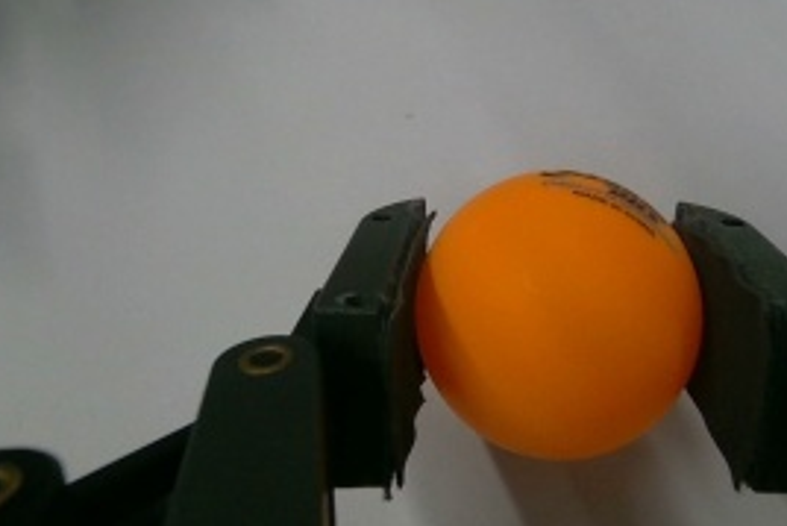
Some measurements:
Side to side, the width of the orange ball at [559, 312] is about 32 millimetres.
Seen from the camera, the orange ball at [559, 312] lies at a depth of 64 millimetres.
